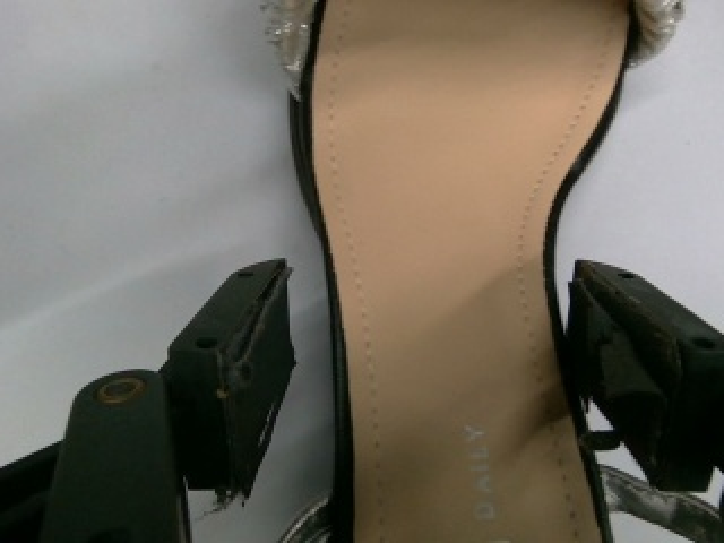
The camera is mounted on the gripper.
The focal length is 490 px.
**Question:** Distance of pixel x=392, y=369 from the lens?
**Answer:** 3.6 inches

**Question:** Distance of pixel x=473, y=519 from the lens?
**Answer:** 3.3 inches

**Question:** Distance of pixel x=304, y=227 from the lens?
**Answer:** 5.0 inches

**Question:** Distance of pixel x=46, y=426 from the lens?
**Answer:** 4.7 inches

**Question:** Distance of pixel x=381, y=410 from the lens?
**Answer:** 3.5 inches

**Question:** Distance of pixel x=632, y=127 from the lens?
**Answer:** 5.5 inches

